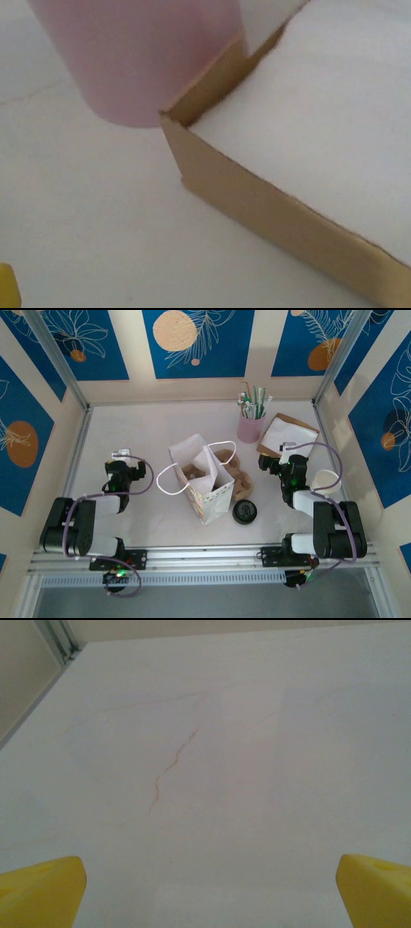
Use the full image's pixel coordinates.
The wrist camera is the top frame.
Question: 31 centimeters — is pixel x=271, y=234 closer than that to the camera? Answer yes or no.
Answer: Yes

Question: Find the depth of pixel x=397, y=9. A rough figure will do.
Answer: Roughly 22 centimeters

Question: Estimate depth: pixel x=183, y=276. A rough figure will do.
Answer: Roughly 20 centimeters

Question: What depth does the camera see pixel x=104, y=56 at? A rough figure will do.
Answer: Roughly 22 centimeters

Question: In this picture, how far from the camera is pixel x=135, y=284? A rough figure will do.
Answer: Roughly 20 centimeters

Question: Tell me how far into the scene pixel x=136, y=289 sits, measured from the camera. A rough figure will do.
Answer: Roughly 20 centimeters

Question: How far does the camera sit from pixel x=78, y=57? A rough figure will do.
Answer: Roughly 23 centimeters

